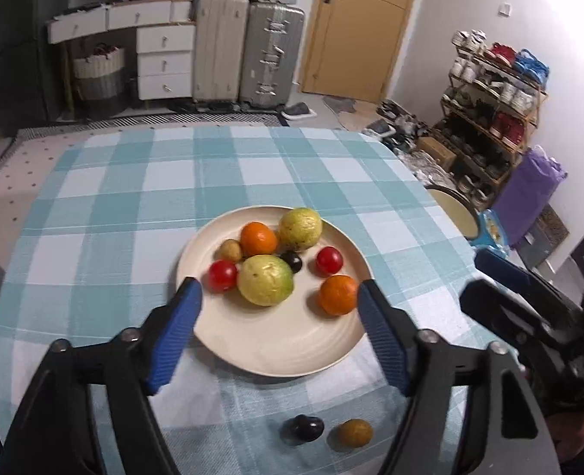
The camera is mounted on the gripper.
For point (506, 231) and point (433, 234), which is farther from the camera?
point (506, 231)
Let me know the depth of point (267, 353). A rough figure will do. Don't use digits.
two hundred fifty-six millimetres
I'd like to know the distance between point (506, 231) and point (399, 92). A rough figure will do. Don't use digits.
one thousand nine hundred six millimetres
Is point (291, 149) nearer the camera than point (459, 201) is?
yes
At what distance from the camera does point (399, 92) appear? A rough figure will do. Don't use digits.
two thousand four hundred eleven millimetres
